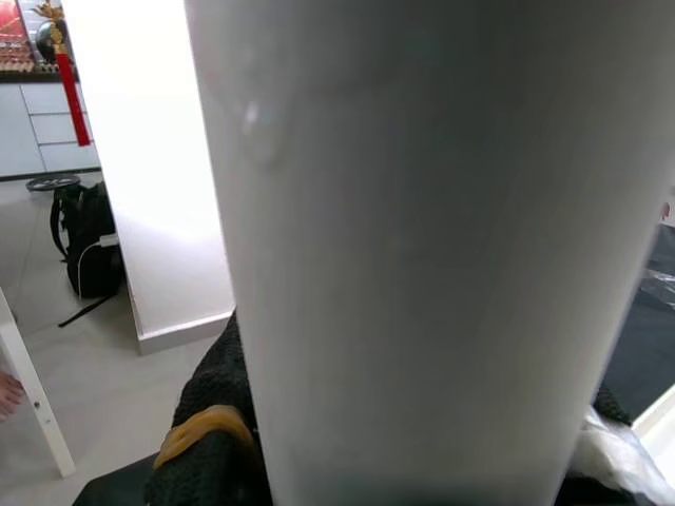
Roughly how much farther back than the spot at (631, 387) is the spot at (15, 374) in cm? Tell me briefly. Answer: Looks like 51.8 centimetres.
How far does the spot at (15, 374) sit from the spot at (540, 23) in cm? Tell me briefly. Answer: About 116.5 centimetres apart.
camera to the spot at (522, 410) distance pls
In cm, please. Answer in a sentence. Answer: The spot at (522, 410) sits about 5.5 centimetres away.
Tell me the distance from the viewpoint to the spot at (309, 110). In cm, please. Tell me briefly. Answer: Roughly 4.4 centimetres from the viewpoint.
